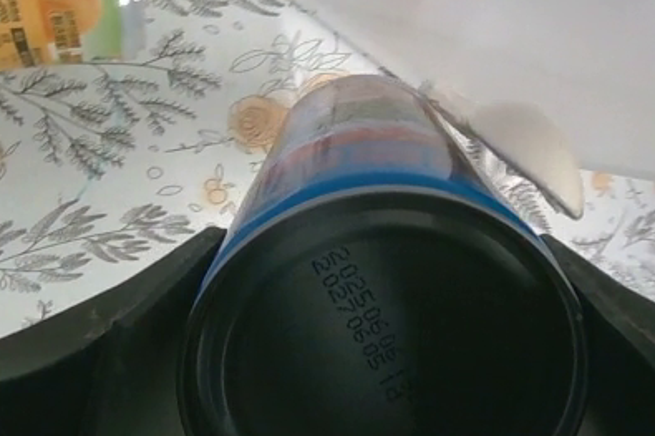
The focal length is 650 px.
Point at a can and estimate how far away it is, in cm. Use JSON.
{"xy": [383, 353], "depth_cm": 9.6}
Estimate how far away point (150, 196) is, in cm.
30.9
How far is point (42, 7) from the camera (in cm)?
22.1
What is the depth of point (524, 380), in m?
0.097
